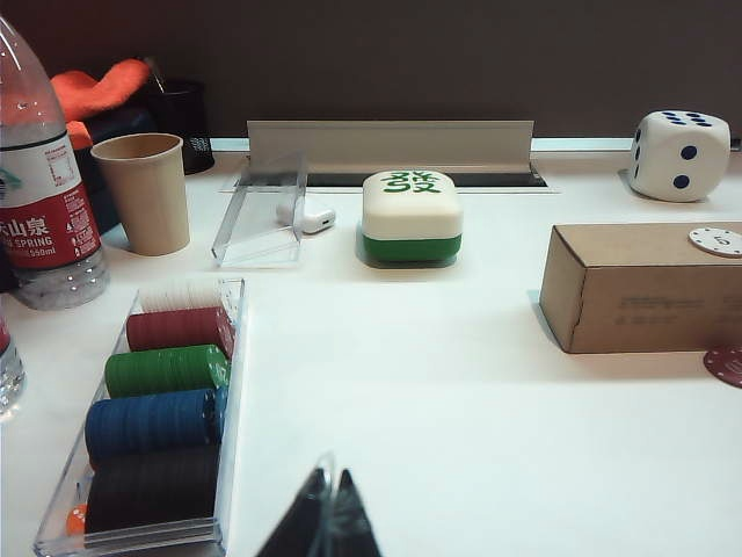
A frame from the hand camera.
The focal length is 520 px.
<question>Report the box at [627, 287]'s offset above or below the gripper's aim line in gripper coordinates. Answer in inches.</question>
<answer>The TCP, moving up or down in the gripper frame to center on the box at [627, 287], needs to go 3.4 inches down.</answer>
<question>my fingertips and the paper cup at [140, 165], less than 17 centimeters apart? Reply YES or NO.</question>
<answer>NO.</answer>
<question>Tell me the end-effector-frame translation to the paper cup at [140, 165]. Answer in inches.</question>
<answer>Move 7.5 inches left, 1.9 inches down and 14.0 inches forward.</answer>
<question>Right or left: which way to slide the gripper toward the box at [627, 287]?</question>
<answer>Right, as far as I can tell.</answer>
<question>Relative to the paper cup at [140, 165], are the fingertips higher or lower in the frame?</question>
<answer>The fingertips are lower in the frame.</answer>
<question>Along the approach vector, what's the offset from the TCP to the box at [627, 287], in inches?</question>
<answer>Around 8.9 inches forward.</answer>
